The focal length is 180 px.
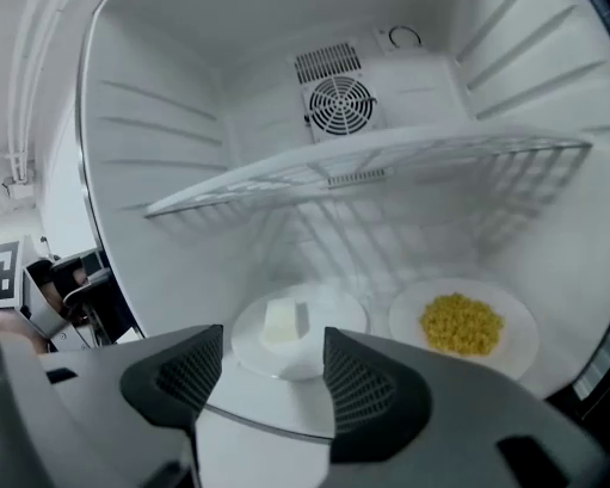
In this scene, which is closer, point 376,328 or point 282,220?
point 376,328

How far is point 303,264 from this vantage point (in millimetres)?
287

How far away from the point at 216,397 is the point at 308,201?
25.8 cm

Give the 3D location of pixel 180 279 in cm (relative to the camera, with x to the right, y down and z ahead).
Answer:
(-12.0, 3.6, 14.9)

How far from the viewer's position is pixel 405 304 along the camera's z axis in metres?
0.191

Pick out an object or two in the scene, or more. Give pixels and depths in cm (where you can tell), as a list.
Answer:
- pale block [294, 326]: 17.9 cm
- fan grille [338, 104]: 19.6 cm
- white wire shelf [371, 165]
- block plate [266, 374]: 14.1 cm

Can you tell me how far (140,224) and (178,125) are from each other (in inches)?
5.01

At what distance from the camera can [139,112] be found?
0.334 ft

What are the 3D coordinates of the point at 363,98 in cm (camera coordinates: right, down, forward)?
(8.0, -18.2, 19.1)

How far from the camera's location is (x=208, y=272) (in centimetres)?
18.7

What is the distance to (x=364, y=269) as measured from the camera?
271 millimetres

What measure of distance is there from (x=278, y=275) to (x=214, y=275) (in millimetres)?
123

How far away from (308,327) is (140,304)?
0.169 m

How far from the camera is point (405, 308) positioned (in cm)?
18.6

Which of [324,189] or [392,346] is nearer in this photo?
[392,346]

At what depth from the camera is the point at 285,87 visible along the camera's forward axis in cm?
20.9

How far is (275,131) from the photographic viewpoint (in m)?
0.232

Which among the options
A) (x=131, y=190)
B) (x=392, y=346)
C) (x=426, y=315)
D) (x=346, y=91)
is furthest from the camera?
(x=346, y=91)
